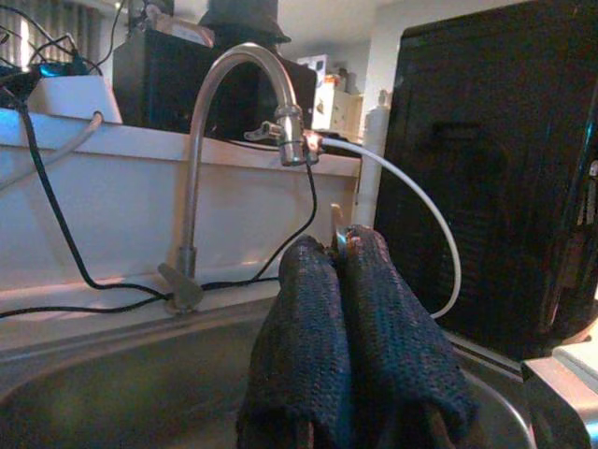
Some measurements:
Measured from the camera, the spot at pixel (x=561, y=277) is 45.4 centimetres away.
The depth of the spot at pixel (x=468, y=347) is 52.7 centimetres.
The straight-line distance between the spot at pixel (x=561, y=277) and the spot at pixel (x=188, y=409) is 49.7 centimetres.
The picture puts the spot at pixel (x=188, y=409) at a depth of 49.3 centimetres.
